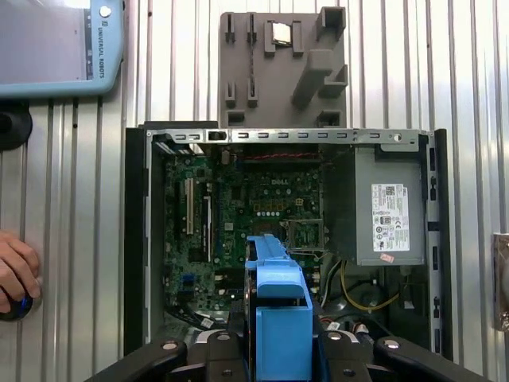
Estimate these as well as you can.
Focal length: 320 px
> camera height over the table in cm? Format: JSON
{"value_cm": 51.9}
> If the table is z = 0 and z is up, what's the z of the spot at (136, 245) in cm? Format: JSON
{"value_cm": 17.5}
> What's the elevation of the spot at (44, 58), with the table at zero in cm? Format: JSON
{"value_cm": 2.9}
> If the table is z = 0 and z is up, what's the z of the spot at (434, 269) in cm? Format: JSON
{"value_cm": 17.0}
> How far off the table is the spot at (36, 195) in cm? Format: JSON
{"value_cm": 0.0}
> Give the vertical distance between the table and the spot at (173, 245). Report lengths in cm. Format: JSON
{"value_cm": 2.2}
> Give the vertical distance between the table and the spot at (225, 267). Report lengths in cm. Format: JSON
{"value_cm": 2.2}
